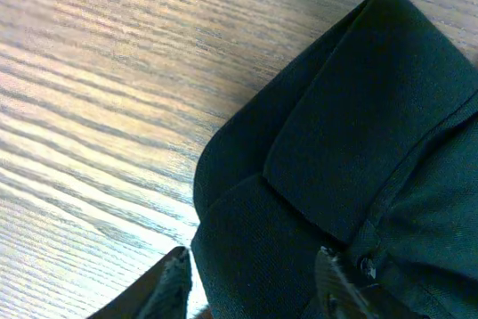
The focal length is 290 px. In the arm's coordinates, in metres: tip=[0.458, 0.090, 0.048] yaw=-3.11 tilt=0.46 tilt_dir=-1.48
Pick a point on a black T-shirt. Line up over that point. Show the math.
Black T-shirt: at (359, 151)
Spot straight below the gripper: (253, 239)
Error right in the image: about 0.044 m
Error up in the image: about 0.038 m
Image right, in the arm's axes = (cos(yaw), sin(yaw)) = (cos(-3.11), sin(-3.11)) = (-1.000, -0.032)
Image up, in the arm's axes = (-sin(yaw), cos(yaw)) = (0.032, -1.000)
Move = error right * image right + error up * image up = 0.044 * (-1.000, -0.032) + 0.038 * (0.032, -1.000) = (-0.043, -0.039) m
Goal = tip + move = (0.458, 0.090) + (-0.043, -0.039) = (0.415, 0.051) m
Distance to move = sqrt((-0.043)^2 + (-0.039)^2) = 0.058 m
Already lined up (within 0.02 m)? 0.058 >= 0.02, so no
